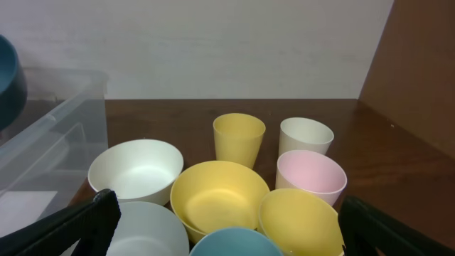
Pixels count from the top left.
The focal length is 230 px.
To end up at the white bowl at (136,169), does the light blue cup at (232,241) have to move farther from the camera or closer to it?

Farther

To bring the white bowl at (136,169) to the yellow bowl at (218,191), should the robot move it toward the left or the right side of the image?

Right

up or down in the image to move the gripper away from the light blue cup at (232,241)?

Up

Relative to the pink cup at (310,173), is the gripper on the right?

No

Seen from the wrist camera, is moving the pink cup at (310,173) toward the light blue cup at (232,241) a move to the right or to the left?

Left

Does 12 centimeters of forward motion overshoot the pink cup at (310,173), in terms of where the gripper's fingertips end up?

No

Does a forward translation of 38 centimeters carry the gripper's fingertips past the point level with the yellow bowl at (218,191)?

Yes

